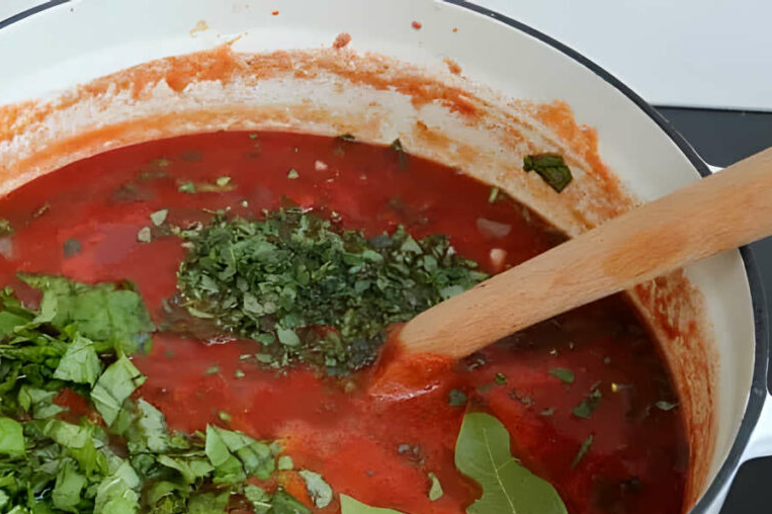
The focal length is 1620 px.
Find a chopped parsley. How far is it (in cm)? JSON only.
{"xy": [315, 285], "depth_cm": 45.7}
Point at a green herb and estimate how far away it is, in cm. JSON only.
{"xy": [78, 469], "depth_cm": 39.9}
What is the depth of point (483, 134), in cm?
48.7
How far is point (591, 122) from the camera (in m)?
0.448
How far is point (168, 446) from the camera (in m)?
0.415
